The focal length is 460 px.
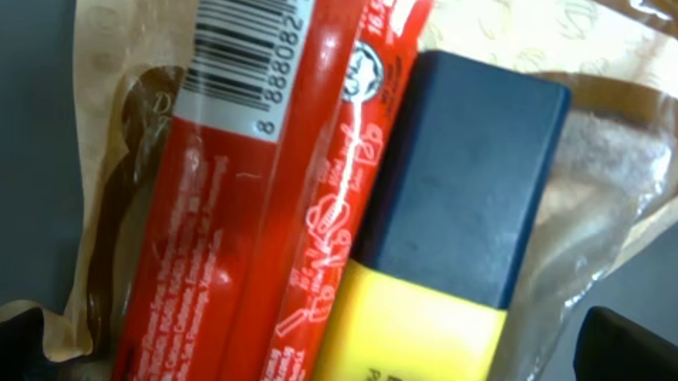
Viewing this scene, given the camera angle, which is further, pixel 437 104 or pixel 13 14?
pixel 13 14

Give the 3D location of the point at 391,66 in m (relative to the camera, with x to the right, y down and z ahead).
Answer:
(0.009, -0.021, 0.077)

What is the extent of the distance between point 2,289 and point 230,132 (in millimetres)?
84

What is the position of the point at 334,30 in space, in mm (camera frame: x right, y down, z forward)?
(-1, -25, 73)

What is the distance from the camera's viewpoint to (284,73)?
72 mm

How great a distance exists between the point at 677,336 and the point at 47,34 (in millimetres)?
171

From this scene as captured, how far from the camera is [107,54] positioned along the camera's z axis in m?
0.089

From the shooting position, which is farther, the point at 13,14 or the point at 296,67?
the point at 13,14

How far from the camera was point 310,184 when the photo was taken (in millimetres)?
75

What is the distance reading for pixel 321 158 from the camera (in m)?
0.075

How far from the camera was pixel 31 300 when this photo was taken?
11.1 cm

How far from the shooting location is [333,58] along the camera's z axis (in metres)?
0.073

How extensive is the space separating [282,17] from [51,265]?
8.6cm

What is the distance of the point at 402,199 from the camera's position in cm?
7.9

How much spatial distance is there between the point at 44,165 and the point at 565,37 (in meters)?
0.121

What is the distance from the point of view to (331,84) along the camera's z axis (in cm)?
7.4

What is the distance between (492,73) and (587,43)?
36mm

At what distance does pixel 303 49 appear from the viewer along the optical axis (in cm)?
7.2

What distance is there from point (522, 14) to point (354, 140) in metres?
0.050

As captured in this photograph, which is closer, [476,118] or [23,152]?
[476,118]

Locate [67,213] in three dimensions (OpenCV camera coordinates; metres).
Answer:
(-0.066, 0.006, 0.108)
